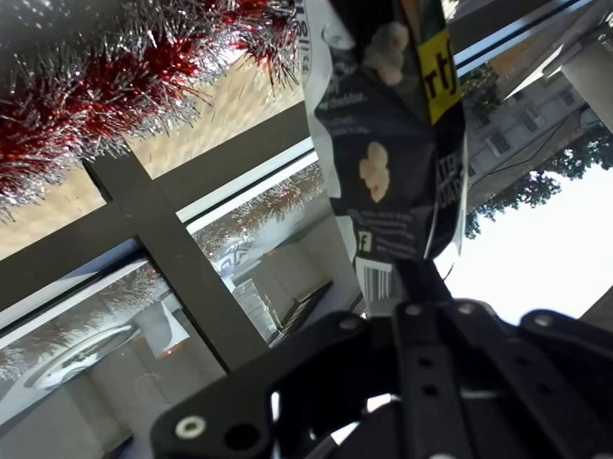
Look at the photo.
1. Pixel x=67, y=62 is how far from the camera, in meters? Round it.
around 0.31 m
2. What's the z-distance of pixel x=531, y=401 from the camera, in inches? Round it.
around 3 in
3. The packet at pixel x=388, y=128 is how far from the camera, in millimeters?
around 142 mm
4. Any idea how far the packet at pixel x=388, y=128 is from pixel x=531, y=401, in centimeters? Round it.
around 9 cm
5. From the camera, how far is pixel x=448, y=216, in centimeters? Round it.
around 15 cm
